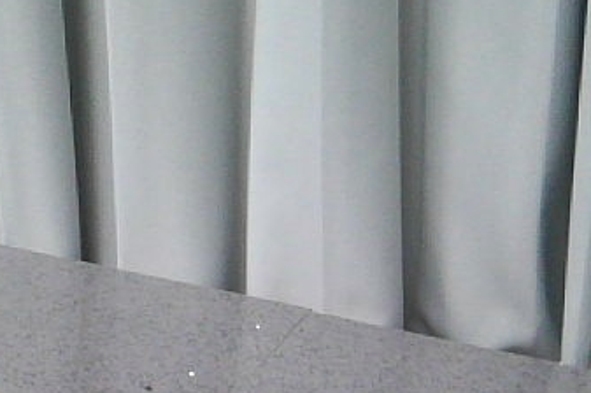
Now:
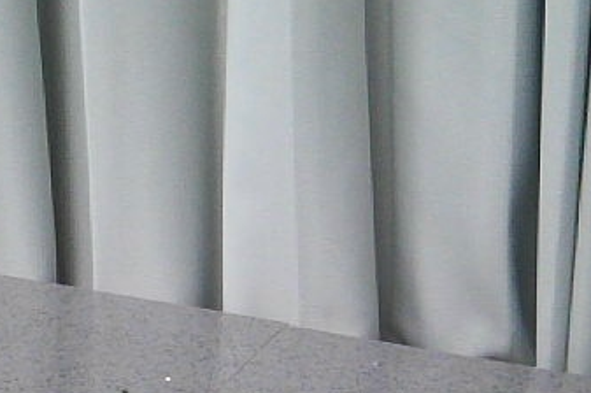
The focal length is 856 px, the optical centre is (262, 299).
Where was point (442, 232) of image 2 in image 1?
[470, 222]
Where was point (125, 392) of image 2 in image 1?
[149, 388]
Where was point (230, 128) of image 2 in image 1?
[256, 113]
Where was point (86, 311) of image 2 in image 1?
[110, 294]
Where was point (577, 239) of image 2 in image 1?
out of view
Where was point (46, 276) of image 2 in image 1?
[70, 254]
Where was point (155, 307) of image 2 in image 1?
[178, 292]
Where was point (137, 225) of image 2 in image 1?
[161, 207]
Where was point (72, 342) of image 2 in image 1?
[97, 331]
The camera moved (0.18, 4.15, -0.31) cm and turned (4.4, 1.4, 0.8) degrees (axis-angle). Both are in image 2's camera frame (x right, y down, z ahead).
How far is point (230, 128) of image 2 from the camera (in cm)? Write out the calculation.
Match in image 1: (256, 113)
Lens distortion: small
Corrected for the turn = (256, 113) rotated by (-4.4, -1.4, -0.8) degrees = (233, 181)
Parallax in y = 181 - 128 = 53 px
Pixels from centre = 181 - 299 = -118 px
Depth = (focal length * move down - pixels from centre * move ahead) / parallax = (856 * 4.15 - (-118) * (-0.31)) / 53 = (3552.4 - 36.58) / 53 = 3515.82 / 53 = 66.3 cm
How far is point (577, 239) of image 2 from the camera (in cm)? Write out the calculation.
Match in image 1: out of view, so can't triangulate
Depth by eye: about 60.6 cm
